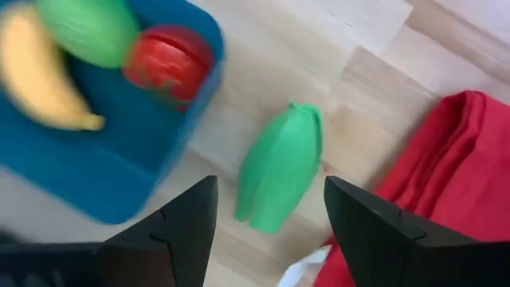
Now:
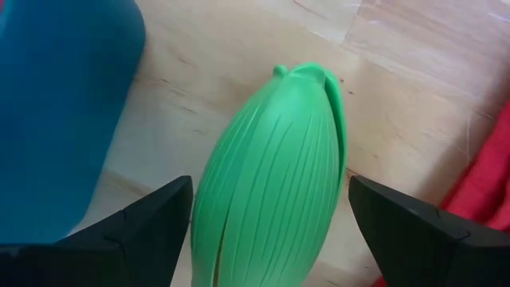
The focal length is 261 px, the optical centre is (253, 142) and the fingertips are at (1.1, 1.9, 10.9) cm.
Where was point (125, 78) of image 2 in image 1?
[207, 101]
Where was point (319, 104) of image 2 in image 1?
[310, 126]
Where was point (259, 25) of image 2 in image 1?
[284, 76]
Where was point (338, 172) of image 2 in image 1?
[315, 161]
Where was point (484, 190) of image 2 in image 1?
[398, 182]
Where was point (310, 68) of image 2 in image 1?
[309, 107]
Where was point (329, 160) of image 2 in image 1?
[310, 155]
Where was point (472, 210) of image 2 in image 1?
[390, 193]
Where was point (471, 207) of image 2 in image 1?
[390, 191]
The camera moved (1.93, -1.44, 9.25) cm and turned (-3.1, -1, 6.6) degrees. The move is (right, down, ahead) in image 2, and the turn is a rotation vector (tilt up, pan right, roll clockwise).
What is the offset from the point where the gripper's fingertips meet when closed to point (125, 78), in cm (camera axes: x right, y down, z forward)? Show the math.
Match in image 1: (207, 101)
Lens distortion: small
Without the rotation = (207, 101) rotated by (3.1, 1, -6.6) degrees = (206, 92)
Shift in x = 206 − 125 = 81 px
Pixels from centre = 206 − 253 = -47 px
Depth = (focal length × move right − pixels from centre × move ahead) ÷ shift = (261 × 1.93 − (-47) × 9.25) ÷ 81 = (503.73 − (-434.75)) ÷ 81 = 938.48 ÷ 81 = 11.6 cm
Right of the camera = (x − centre x) × depth ÷ focal length = (125 − 253) × 11.6 ÷ 261 = -5.7 cm
Down from the camera = (y − centre y) × depth ÷ focal length = (78 − 142) × 11.6 ÷ 261 = -2.8 cm
From the fingertips = (right, down, depth) − fingertips = (-5.7, -2.8, 11.6) − (1.1, 1.9, 10.9) = (-6.8, -4.7, 0.7) cm
Is that point where the fingertips would close? no
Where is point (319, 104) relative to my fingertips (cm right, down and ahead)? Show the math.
Match in image 1: (310, 126)
Lens distortion: small
Without the rotation = (310, 126) rotated by (3.1, 1, -6.6) degrees = (312, 105)
Shift in x = 312 − 319 = -7 px, too small to triangulate
Depth by eye ≈ 9.1 cm
Right of the camera = (x − centre x) × depth ÷ focal length = (319 − 253) × 9.1 ÷ 261 = 2.3 cm
Down from the camera = (y − centre y) × depth ÷ focal length = (104 − 142) × 9.1 ÷ 261 = -1.3 cm
From the fingertips = (right, down, depth) − fingertips = (2.3, -1.3, 9.1) − (1.1, 1.9, 10.9) = (1.2, -3.2, -1.8) cm
Is that point where the fingertips would close? no
